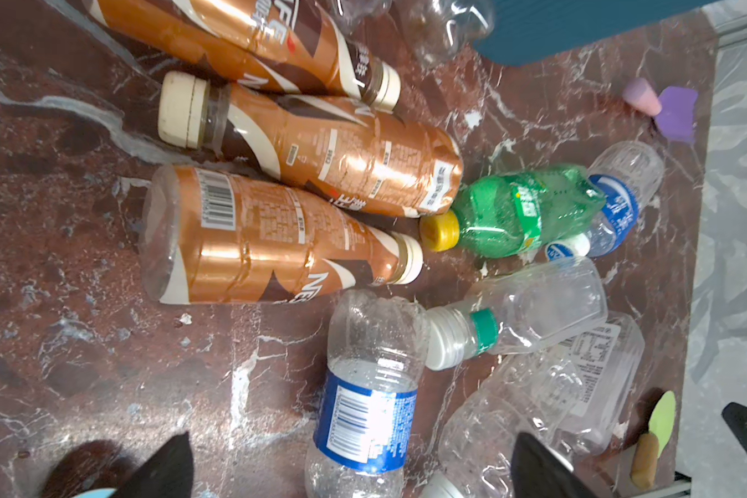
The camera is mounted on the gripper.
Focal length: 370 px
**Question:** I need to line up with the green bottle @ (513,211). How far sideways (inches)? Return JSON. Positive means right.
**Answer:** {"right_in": 4.9}

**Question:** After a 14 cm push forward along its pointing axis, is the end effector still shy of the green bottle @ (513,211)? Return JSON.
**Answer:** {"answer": true}

